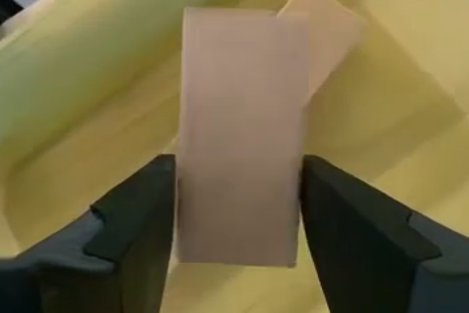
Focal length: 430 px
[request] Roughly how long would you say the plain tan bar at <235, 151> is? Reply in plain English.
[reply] Judging from the image, the plain tan bar at <235, 151> is about 60 mm long.
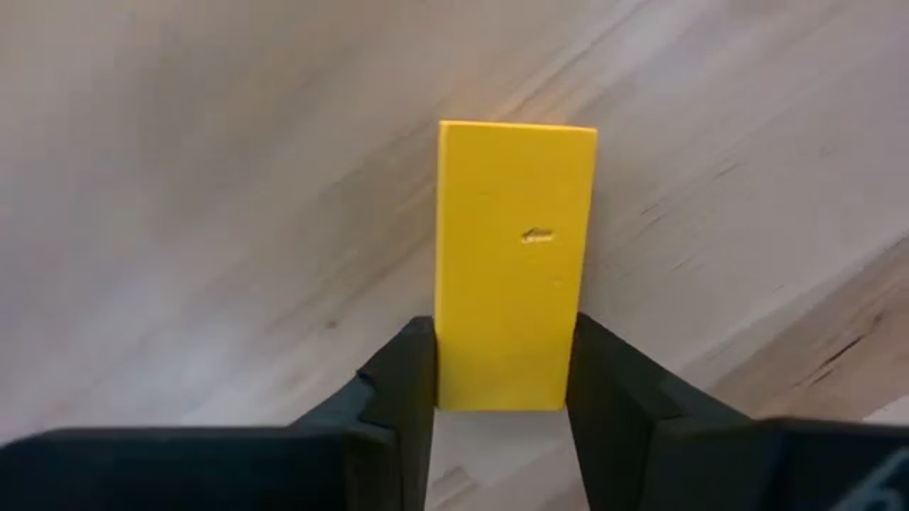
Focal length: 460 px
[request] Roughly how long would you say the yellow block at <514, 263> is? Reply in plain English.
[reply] Judging from the image, the yellow block at <514, 263> is about 58 mm long.
